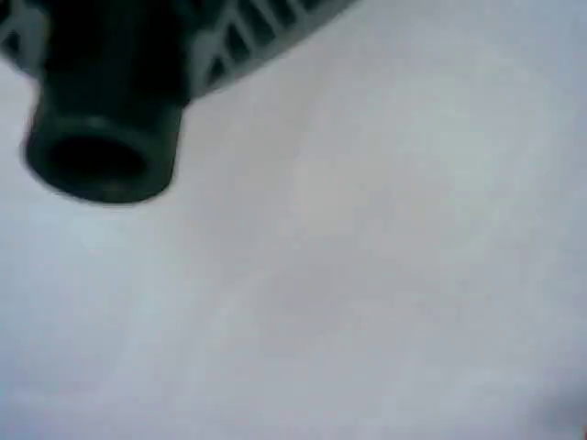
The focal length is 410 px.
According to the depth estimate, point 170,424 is 177 mm from the camera.
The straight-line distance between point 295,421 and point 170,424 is 54 mm.
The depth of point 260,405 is 183 mm.
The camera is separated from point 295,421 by 180 mm.
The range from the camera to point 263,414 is 181 mm.
